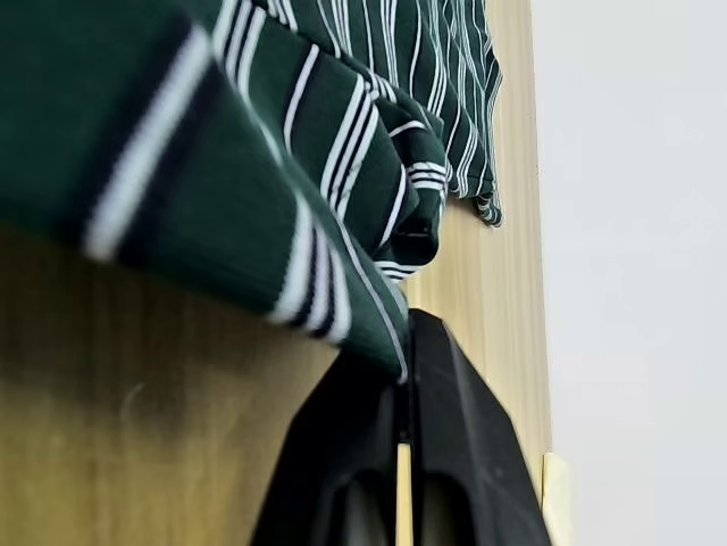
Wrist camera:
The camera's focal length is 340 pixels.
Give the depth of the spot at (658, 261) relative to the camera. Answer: ~21.2 inches.
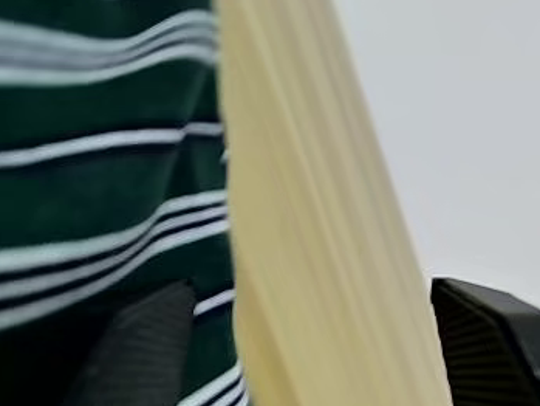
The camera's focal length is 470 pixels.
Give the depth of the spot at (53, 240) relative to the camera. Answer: ~3.6 inches.
